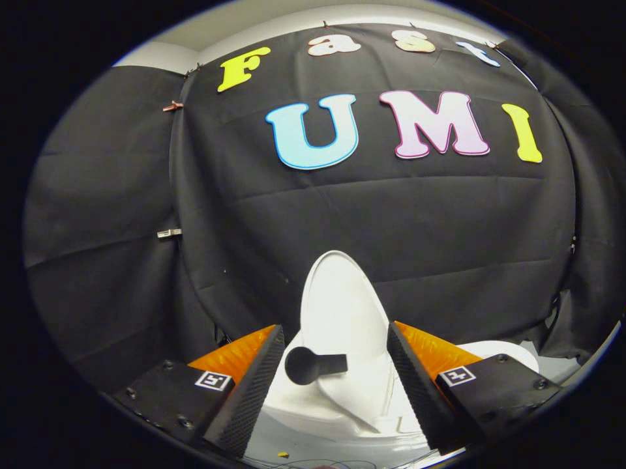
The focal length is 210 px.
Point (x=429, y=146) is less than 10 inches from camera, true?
No

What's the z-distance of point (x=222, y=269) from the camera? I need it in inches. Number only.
33.8

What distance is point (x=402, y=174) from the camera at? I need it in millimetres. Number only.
623

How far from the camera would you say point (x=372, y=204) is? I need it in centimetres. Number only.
66.7

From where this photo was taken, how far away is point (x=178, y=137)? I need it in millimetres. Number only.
765

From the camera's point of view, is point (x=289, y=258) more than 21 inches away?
Yes

